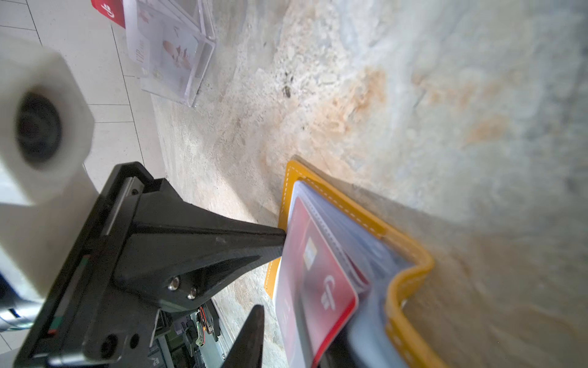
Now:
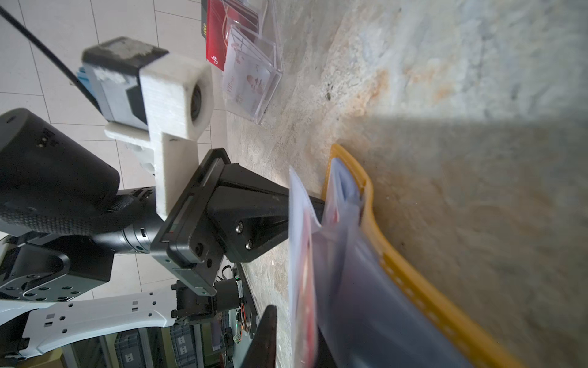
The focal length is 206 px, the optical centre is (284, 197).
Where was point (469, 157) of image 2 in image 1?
[525, 242]
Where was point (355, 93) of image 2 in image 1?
[329, 97]
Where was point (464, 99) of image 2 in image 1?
[527, 152]
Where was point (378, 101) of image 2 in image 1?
[368, 117]
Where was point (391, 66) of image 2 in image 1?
[391, 66]
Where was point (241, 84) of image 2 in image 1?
[156, 53]
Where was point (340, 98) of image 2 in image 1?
[306, 98]
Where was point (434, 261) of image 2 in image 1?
[450, 351]
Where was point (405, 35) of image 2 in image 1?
[420, 17]
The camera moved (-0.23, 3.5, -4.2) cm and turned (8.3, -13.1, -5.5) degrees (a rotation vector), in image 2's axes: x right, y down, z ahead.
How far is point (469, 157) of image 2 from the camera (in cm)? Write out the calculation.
In image 1: (525, 242)
Lens distortion: small
Without the rotation = (525, 242) rotated by (-8.3, 13.1, 5.5) degrees = (697, 340)
Parallax in x = 697 − 469 = 228 px
Pixels from centre = 697 − 284 = 413 px
Depth = (focal length × move right − pixels from centre × move ahead) / parallax = (206 × (-0.23) − 413 × (-4.2)) / 228 = (-47.38 − (-1734.6)) / 228 = 1687.22 / 228 = 7.4 cm
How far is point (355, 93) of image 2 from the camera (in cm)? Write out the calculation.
In image 1: (329, 97)
Lens distortion: small, but non-square pixels can throw off triangulation
Depth by eye ≈ 12.4 cm
